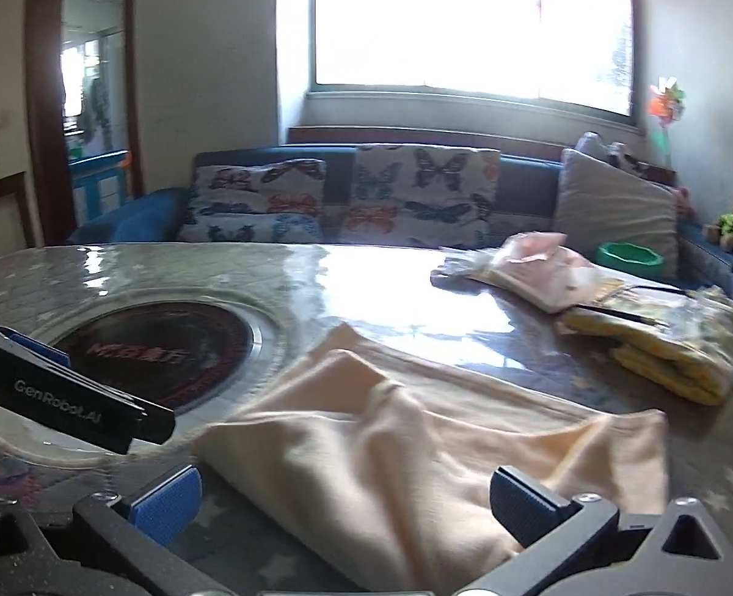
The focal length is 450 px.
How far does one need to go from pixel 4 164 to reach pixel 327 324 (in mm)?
3057

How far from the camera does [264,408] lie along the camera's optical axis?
271 millimetres

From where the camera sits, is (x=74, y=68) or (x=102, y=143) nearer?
(x=74, y=68)

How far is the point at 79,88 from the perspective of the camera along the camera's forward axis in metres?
3.304

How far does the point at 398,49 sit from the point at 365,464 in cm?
288.6

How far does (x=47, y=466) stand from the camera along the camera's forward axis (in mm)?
241

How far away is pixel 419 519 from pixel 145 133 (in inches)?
97.55

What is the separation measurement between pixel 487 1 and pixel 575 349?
2.848 metres

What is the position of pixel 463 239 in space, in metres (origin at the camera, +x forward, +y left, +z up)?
(1.856, -0.402, 0.249)

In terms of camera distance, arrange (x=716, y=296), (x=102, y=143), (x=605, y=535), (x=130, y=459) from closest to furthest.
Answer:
(x=605, y=535)
(x=130, y=459)
(x=716, y=296)
(x=102, y=143)

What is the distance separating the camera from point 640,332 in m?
0.365

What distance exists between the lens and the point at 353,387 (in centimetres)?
27.8

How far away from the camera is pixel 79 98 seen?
3.325m

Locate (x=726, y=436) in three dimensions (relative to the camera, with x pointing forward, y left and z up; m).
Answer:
(0.280, -0.307, -0.102)

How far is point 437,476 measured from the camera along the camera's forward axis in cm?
20.1

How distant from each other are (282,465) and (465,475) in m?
0.097

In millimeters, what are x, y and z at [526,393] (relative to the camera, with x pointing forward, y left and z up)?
(327, -123, -71)

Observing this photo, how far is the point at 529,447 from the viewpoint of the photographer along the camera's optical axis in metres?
0.254

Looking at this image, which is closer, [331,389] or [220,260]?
[331,389]

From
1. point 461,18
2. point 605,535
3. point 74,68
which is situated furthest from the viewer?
point 74,68

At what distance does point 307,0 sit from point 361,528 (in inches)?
117.31

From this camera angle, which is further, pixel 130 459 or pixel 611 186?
pixel 611 186

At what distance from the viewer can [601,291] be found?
1.587ft
